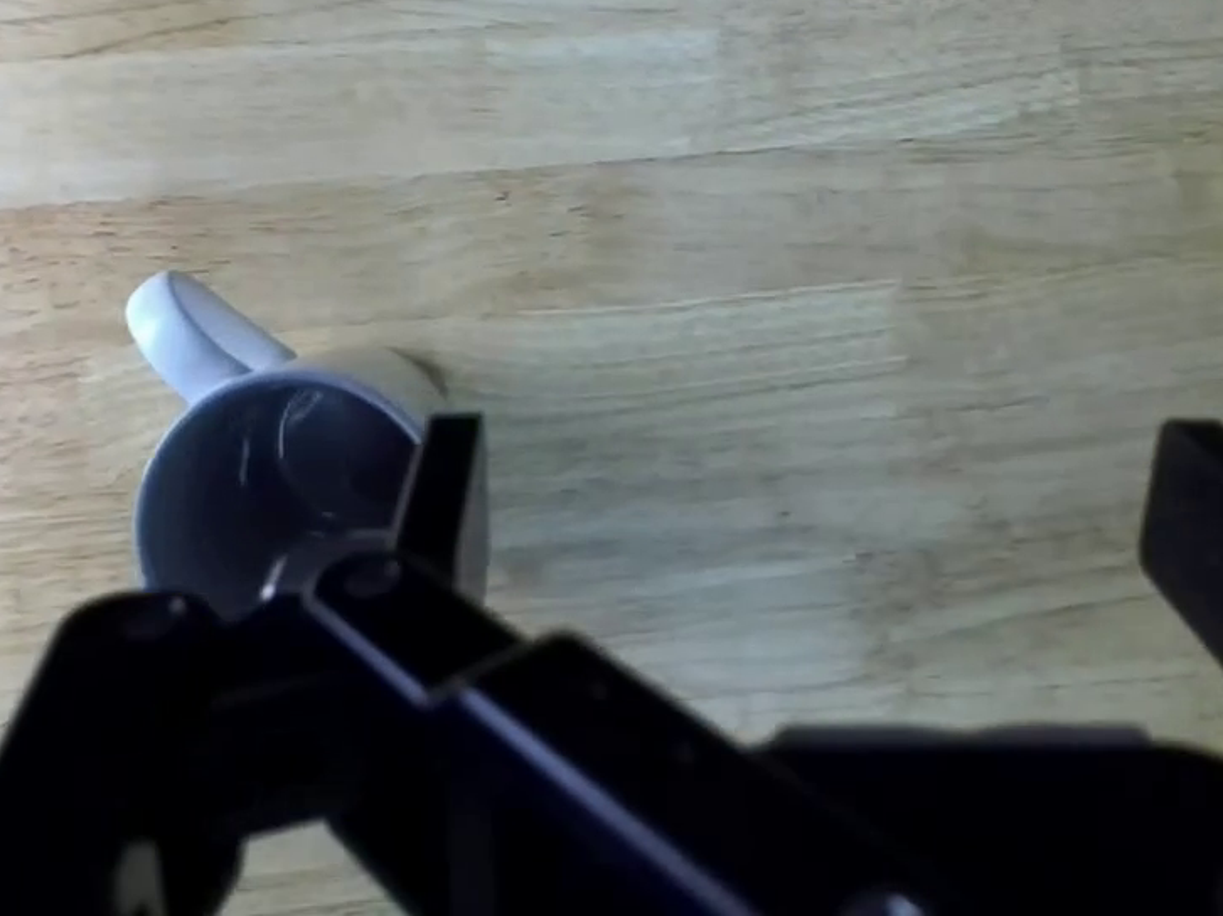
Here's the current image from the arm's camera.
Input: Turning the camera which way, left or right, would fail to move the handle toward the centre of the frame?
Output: Right
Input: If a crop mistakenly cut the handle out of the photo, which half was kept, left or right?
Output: Right
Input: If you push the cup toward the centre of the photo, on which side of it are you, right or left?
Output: Left
